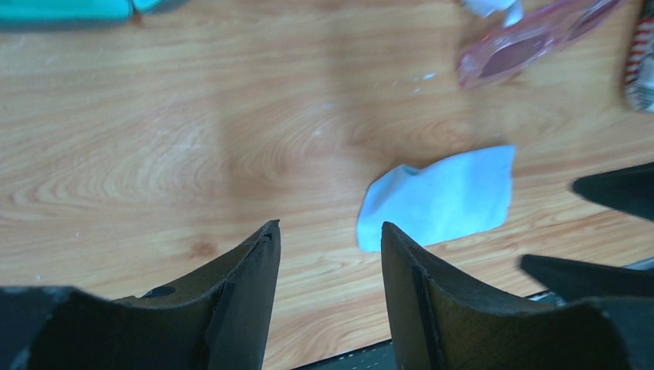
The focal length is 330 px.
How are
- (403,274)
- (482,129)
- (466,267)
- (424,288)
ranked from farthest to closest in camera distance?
(466,267) → (482,129) → (403,274) → (424,288)

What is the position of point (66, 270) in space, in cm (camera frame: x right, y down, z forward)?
(-16.4, 5.1, 20.2)

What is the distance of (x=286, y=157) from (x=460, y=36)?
15.3 centimetres

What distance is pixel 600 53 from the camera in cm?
27.7

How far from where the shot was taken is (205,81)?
20.0cm

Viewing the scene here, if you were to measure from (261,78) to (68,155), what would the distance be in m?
0.119

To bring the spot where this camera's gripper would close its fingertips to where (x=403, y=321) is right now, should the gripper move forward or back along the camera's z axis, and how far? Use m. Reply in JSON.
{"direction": "back", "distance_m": 0.048}

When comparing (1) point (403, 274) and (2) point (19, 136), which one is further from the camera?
(2) point (19, 136)

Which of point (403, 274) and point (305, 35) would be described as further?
point (305, 35)

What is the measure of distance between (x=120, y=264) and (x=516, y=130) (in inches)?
12.07

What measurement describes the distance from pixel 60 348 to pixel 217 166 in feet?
0.622

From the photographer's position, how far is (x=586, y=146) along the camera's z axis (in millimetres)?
297

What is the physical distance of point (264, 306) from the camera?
0.361 ft

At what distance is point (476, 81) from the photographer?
0.793 feet

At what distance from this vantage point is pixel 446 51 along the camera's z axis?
0.238m

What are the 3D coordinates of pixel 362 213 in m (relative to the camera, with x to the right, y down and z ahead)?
(0.022, 0.019, 0.248)

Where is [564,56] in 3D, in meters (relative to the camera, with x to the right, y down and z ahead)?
(0.187, -0.107, 0.267)

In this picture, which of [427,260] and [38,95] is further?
[38,95]

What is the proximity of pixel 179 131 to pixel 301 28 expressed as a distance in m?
0.099

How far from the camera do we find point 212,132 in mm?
208

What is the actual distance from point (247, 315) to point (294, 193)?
147mm

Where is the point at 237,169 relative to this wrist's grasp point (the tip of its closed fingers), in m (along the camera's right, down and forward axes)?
(-0.061, -0.029, 0.068)

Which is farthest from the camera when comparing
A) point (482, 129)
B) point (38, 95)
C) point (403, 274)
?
point (482, 129)

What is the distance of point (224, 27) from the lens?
19.6cm

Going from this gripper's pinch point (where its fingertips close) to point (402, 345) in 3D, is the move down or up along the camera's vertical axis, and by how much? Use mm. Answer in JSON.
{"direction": "down", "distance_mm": 31}

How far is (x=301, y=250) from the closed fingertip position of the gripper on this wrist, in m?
0.100

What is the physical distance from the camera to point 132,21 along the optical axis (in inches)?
7.19
